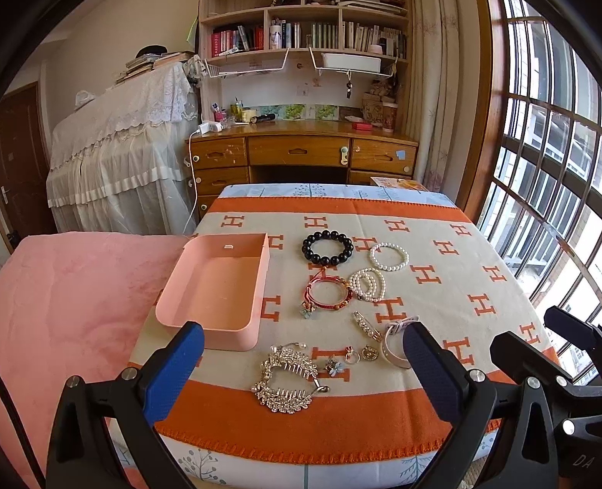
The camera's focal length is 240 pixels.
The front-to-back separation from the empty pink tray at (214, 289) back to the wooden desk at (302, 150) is 735 millimetres.
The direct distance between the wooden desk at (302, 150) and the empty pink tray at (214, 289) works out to 907 millimetres.
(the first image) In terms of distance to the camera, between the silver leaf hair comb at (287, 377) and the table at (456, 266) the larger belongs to the table.
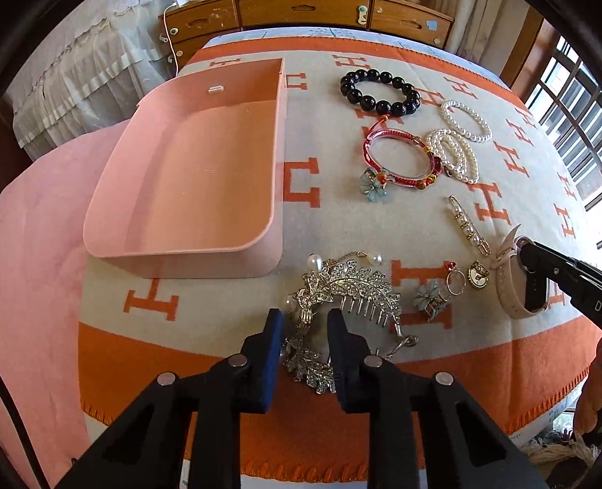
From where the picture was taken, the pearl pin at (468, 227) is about 145 millimetres away.
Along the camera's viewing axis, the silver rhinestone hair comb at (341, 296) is 129 millimetres out.
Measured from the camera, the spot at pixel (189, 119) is 193 millimetres away.
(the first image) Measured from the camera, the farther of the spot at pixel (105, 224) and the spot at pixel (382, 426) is the spot at pixel (105, 224).
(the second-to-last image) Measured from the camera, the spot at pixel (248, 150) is 1080 millimetres away.
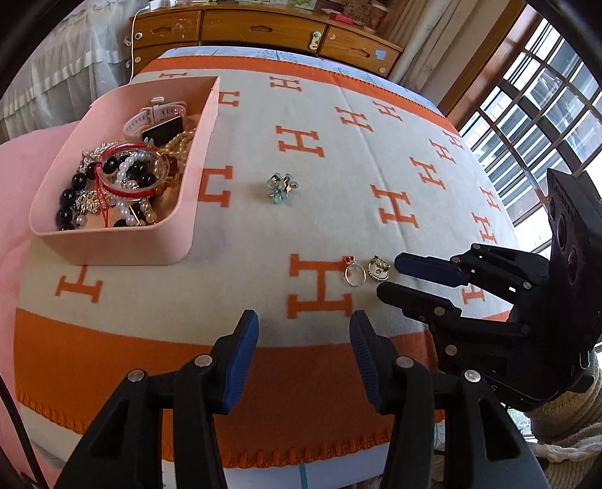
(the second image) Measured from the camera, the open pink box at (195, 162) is 172 millimetres away.
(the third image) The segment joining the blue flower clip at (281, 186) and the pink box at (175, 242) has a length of 86 millimetres.
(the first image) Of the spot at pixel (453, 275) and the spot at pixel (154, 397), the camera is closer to the spot at pixel (154, 397).
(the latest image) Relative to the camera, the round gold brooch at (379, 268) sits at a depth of 175 millimetres.
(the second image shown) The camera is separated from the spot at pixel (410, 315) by 126 millimetres.
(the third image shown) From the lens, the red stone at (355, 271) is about 169 millimetres away.
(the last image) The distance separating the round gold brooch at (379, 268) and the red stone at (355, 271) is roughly 21 millimetres.
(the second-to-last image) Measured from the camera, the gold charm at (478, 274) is 131 millimetres away.
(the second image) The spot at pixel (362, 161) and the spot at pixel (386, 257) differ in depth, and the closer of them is the spot at pixel (386, 257).
